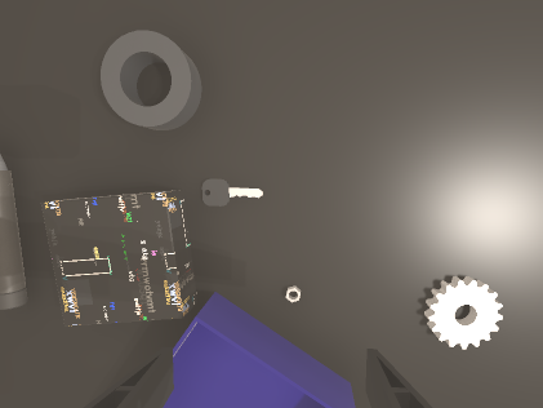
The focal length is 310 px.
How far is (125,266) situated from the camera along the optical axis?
0.679ft

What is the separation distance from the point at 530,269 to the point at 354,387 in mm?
153

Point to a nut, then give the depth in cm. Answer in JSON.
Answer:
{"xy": [293, 298], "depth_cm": 22.1}

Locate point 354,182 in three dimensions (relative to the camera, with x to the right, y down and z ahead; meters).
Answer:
(0.057, -0.014, 0.211)

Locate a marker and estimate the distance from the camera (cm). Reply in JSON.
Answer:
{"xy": [0, 227], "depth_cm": 22.8}

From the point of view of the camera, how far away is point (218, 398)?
0.236m

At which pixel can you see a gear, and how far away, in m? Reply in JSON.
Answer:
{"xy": [472, 320], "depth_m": 0.203}

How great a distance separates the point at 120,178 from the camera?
0.231 meters

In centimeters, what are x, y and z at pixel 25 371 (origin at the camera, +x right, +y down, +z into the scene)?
(-18.9, 13.0, 25.6)

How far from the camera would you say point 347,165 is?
21.1cm

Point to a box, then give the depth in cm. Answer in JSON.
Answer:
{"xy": [121, 257], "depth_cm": 20.7}

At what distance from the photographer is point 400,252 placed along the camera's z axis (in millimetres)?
212

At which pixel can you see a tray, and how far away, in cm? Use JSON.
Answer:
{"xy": [246, 391], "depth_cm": 23.3}

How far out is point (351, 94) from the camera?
0.676 ft

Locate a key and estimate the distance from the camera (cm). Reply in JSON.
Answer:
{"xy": [225, 193], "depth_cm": 22.0}

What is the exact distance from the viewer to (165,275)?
20.4 centimetres

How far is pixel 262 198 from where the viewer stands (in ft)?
0.722

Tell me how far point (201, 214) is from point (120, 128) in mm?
80
